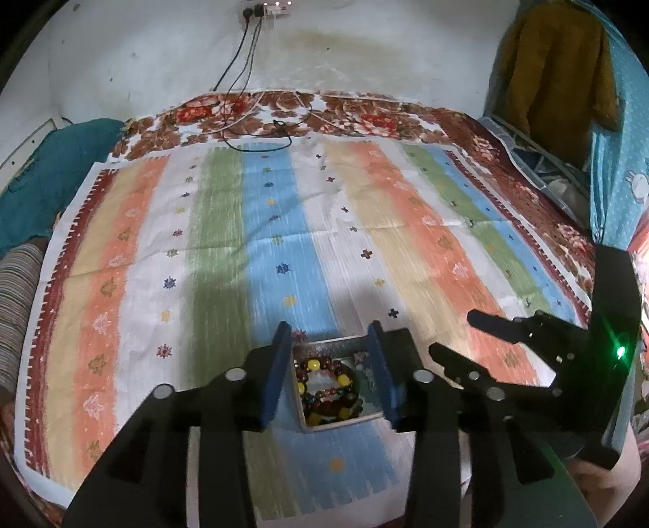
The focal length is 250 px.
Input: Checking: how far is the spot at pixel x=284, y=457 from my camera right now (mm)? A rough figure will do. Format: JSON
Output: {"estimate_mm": 215}
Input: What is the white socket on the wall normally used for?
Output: It is normally used to supply electricity to things plugged into it.
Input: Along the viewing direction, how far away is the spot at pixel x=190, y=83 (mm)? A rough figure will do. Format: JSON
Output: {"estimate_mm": 633}
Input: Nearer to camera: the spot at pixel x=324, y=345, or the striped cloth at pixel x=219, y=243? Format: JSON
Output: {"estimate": "spot at pixel x=324, y=345"}
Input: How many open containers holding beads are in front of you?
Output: Just one.
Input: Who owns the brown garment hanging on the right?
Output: I can't tell from the photo.
